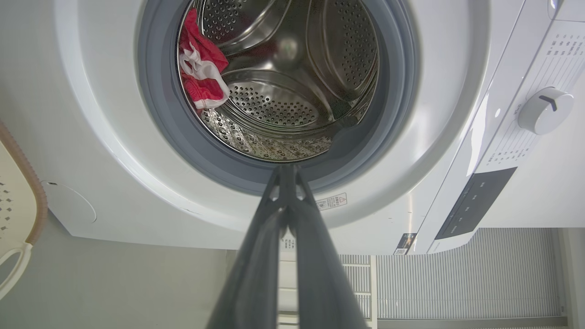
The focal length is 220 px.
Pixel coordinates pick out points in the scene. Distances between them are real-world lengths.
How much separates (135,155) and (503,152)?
1.809 feet

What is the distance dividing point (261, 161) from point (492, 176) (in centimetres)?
37.8

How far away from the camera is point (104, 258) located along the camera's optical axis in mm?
585

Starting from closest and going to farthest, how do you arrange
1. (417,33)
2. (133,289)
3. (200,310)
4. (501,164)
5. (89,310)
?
(417,33) < (501,164) < (89,310) < (133,289) < (200,310)

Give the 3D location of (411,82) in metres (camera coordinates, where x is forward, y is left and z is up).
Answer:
(0.269, -0.145, 0.092)

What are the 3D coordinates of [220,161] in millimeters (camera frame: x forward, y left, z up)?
(374, 117, -6)

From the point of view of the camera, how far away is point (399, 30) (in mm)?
242

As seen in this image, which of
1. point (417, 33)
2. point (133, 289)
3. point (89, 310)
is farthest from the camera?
point (133, 289)

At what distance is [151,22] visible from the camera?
24.8 centimetres

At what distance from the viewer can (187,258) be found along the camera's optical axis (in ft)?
3.431

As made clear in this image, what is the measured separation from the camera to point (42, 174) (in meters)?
0.364

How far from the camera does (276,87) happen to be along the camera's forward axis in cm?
68.0

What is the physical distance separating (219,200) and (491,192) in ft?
1.505

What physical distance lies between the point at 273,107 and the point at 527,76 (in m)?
0.579

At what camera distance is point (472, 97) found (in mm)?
262

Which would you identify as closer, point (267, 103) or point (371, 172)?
point (371, 172)

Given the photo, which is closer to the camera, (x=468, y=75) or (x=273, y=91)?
(x=468, y=75)

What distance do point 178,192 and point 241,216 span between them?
117 mm

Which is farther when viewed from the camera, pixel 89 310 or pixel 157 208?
pixel 89 310

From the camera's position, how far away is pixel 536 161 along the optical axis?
345mm

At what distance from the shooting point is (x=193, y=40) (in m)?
0.338

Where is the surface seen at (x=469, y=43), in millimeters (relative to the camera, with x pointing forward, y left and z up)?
(237, -195, 126)

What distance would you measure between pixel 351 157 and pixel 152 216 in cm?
36.2
